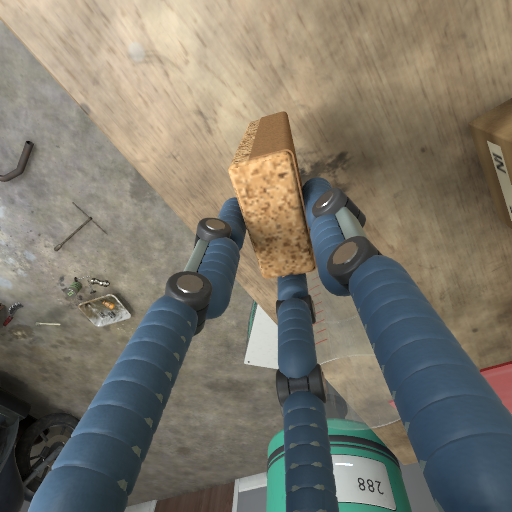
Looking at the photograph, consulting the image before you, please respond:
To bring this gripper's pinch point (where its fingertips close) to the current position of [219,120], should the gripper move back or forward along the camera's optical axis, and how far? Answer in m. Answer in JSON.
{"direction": "forward", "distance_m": 0.137}

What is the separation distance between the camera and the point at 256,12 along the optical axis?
256 mm

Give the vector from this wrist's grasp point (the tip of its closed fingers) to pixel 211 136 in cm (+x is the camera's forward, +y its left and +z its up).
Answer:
(14.6, 5.7, 10.6)

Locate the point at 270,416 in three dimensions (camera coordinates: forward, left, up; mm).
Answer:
(2184, -101, -1114)

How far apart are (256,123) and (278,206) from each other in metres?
0.096

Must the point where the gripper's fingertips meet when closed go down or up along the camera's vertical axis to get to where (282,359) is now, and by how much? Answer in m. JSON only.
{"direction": "down", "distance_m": 0.053}

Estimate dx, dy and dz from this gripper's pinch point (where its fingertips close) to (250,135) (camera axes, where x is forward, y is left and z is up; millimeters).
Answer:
(14, 16, 57)

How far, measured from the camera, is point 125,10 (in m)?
0.260

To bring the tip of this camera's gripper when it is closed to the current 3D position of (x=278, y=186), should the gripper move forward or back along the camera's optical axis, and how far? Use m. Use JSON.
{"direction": "back", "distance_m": 0.029}

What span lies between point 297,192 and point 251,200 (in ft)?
0.068

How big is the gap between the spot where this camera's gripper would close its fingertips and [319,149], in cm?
18.1

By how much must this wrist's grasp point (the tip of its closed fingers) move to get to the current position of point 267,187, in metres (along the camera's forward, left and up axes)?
(-0.029, 0.008, 0.017)

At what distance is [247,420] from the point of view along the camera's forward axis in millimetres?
2229

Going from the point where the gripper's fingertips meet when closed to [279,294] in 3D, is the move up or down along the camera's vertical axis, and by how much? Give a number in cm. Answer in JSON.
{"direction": "down", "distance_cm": 3.2}

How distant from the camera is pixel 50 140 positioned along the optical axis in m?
1.206

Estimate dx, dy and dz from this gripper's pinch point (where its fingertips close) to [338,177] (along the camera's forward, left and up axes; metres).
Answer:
(0.162, -0.073, 0.069)

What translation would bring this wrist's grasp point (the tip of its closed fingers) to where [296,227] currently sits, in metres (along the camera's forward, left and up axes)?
(-0.019, -0.006, 0.001)

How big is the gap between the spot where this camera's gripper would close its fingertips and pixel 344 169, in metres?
0.191

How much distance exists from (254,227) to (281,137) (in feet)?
0.148

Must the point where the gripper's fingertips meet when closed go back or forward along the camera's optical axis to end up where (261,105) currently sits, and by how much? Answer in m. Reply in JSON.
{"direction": "forward", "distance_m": 0.128}
